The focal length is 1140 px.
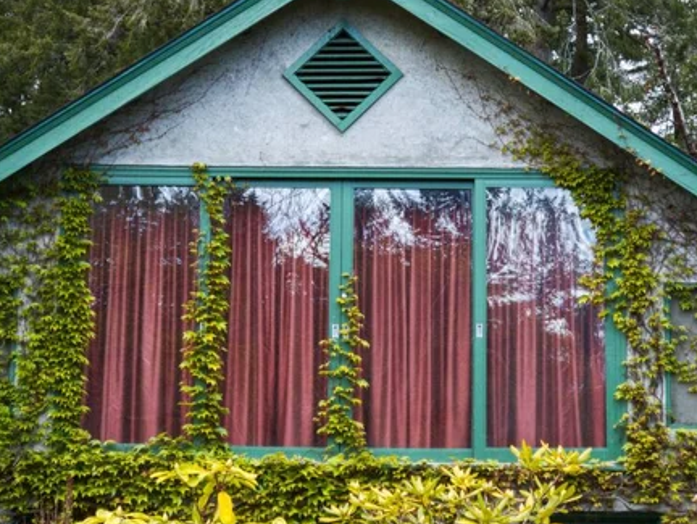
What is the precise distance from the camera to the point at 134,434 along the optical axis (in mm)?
9460

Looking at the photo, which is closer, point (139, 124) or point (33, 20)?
point (139, 124)

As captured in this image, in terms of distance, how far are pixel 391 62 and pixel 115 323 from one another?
125 inches

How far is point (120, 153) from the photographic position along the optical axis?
964cm

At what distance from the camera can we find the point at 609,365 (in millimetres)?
9398

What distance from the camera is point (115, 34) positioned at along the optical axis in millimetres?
19152

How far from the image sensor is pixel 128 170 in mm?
9613

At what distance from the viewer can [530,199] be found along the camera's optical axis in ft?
31.4

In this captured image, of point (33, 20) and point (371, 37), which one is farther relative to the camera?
point (33, 20)

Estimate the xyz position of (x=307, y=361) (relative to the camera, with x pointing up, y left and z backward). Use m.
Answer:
(-0.83, 0.34, -9.51)

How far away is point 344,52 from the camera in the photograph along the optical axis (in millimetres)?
9626

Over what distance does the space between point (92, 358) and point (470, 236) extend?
3.29 meters

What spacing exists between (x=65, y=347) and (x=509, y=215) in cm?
383

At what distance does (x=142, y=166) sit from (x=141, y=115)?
44 centimetres

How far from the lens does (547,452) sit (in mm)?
6276

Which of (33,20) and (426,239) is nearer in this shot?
(426,239)

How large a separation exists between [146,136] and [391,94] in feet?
6.88

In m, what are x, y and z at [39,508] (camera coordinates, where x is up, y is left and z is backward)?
(-1.98, 2.48, -9.30)

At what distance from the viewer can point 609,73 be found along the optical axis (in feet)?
59.2

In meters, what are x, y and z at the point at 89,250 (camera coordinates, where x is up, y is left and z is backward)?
(0.10, 2.16, -9.60)

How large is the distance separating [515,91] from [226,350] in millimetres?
3253
